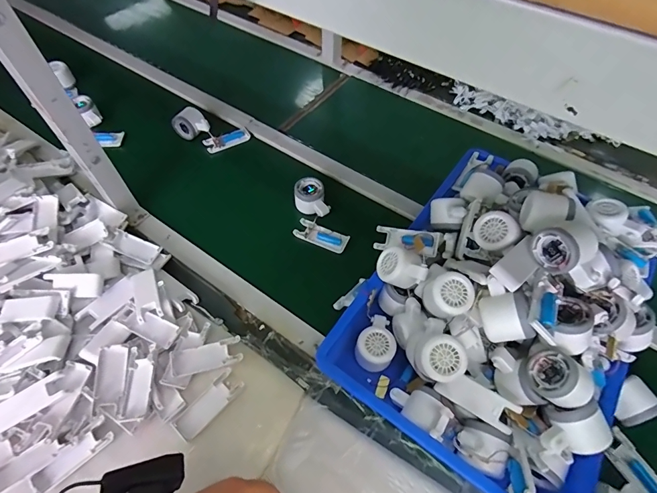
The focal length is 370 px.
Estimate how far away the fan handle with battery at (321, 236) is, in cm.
72.3
